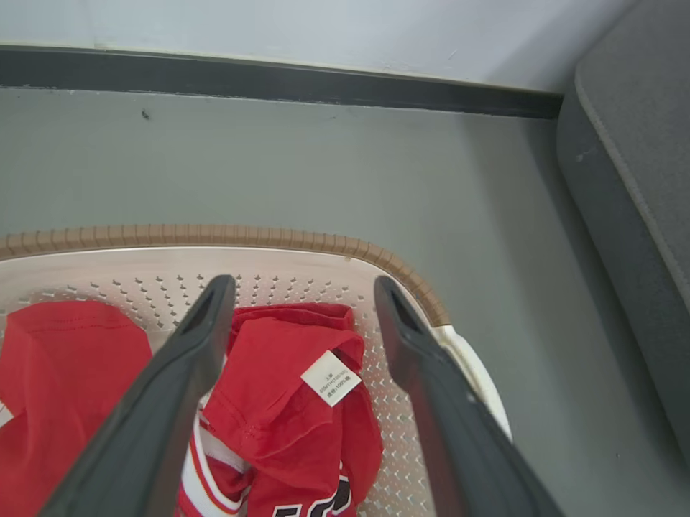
Give me the range from the camera to the spot at [329, 44].
1) 202 millimetres 2) 413 millimetres
2
Estimate how far from the lens the spot at [269, 21] is.
1) 553 millimetres 2) 371 millimetres 3) 167 millimetres 4) 249 millimetres
2
For this image, determine the depth of the spot at [531, 324].
1) 441 millimetres 2) 862 millimetres 3) 1686 millimetres 4) 3297 millimetres
1
What's the difference between how far the spot at [562, 34] is and how far the spot at [654, 226] is from the camera?
1) 97 millimetres 2) 179 millimetres
1
How far is the spot at [203, 241] from where the picture was taken?
1) 210 millimetres 2) 370 millimetres
1
